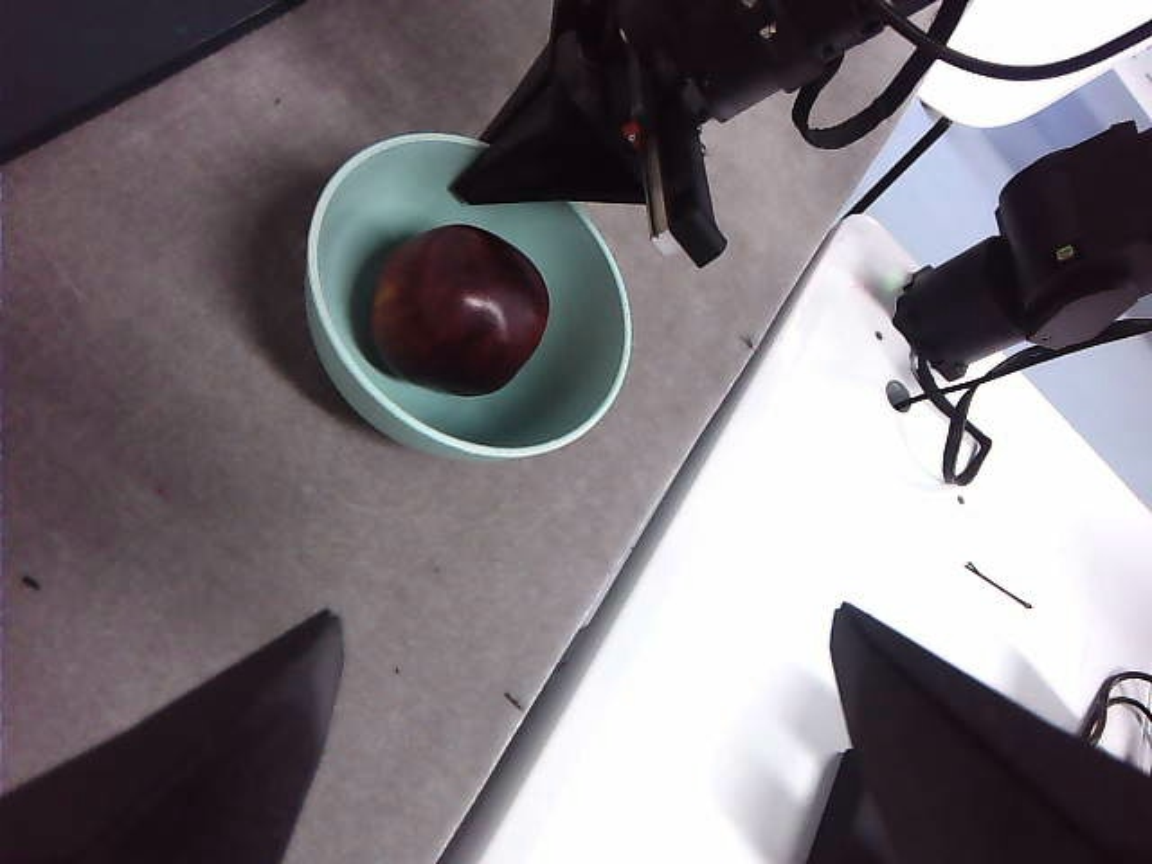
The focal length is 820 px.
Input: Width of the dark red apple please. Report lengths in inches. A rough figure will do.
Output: 2 in
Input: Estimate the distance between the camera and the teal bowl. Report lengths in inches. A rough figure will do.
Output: 12 in
